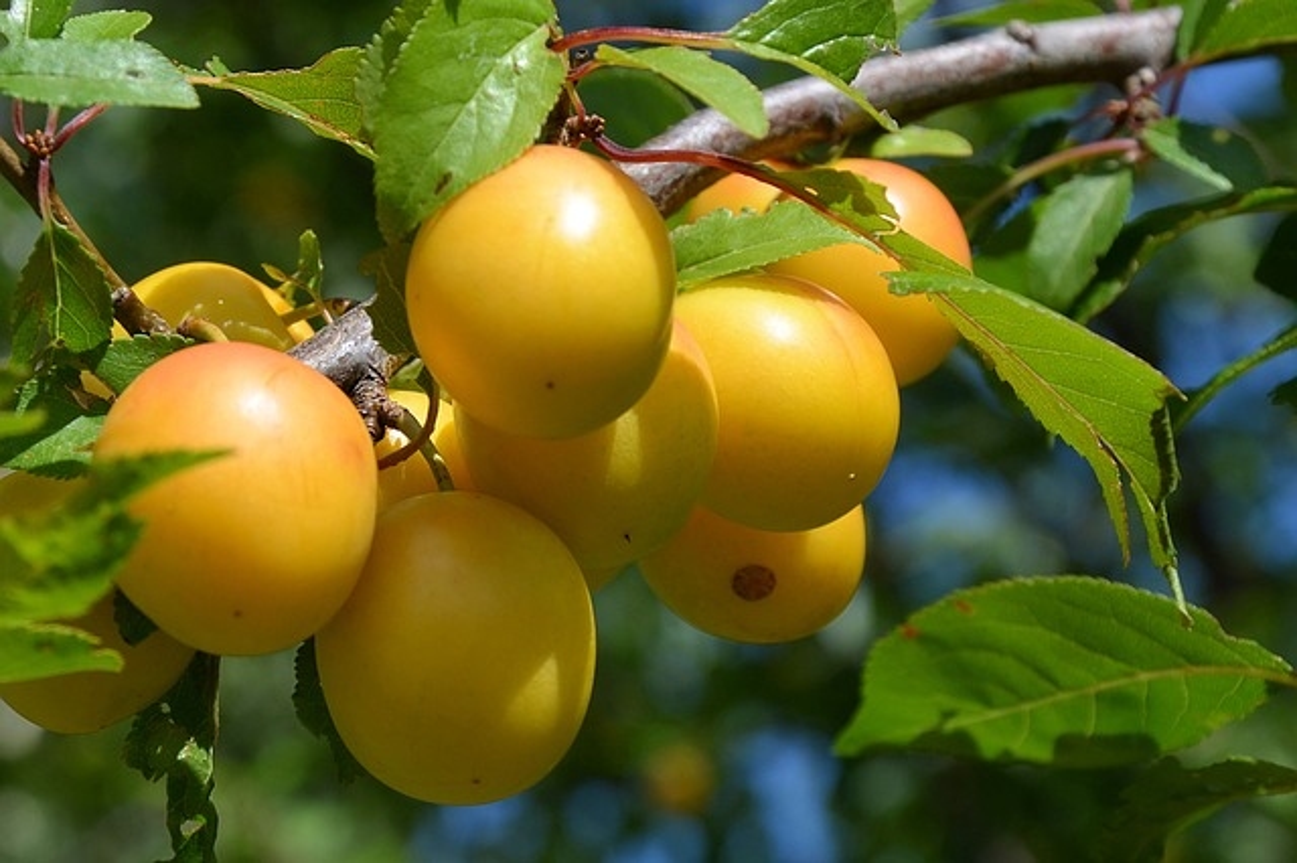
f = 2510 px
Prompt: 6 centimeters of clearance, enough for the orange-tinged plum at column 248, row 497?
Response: Yes.

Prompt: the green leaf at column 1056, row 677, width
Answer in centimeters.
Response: 2

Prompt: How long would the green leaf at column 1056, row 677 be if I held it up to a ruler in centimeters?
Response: 5

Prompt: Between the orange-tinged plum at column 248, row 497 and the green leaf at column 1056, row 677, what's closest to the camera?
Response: orange-tinged plum

